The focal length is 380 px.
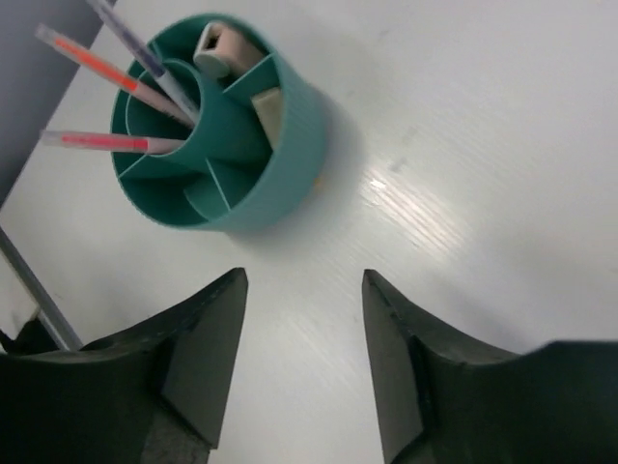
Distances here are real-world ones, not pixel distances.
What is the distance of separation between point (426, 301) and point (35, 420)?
0.27m

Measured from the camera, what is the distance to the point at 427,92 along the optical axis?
0.29 m

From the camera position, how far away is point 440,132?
0.29 metres

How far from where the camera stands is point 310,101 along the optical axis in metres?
0.28

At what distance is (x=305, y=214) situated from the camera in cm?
32.6

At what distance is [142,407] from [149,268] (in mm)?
351

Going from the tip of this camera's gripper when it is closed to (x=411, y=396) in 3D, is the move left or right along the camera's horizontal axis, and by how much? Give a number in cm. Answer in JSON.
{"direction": "right", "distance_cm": 2.4}

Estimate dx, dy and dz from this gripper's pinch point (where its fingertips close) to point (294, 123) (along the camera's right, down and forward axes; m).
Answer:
(-0.009, -0.087, 0.093)

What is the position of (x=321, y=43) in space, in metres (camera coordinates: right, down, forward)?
(0.003, -0.162, 0.329)

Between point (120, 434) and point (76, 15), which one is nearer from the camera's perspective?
point (120, 434)

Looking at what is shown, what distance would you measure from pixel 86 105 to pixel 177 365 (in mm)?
459

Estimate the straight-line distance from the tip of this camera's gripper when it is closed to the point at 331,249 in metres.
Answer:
0.17

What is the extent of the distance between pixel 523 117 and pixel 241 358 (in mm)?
300

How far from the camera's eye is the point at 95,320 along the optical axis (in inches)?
16.19

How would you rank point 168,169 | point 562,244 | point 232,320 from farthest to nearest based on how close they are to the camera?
point 168,169 → point 562,244 → point 232,320

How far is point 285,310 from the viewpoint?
1.076ft

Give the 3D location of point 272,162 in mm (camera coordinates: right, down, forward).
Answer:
(-27, -41, 233)

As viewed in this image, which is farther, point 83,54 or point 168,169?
point 168,169

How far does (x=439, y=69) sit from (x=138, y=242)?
1.080ft

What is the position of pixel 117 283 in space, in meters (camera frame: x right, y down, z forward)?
(-0.214, 0.058, 0.402)

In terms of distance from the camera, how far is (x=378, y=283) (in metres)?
0.12

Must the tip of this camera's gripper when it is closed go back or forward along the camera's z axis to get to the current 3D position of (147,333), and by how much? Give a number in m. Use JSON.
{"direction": "back", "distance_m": 0.066}

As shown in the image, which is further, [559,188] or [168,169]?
[168,169]

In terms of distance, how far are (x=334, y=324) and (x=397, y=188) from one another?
0.397ft

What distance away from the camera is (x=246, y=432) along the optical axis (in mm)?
335

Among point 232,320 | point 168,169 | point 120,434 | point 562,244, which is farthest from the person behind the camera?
point 168,169

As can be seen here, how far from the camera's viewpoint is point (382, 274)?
11.77 inches
